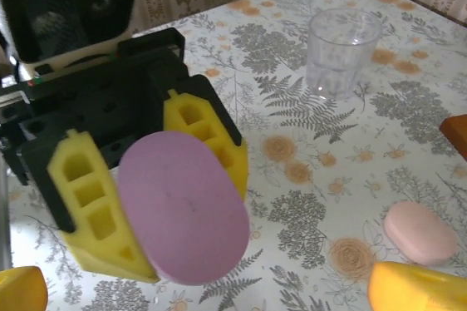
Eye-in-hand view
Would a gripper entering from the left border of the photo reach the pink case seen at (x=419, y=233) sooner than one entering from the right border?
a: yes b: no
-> b
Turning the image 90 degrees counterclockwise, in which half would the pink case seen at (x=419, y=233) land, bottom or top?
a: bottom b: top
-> b
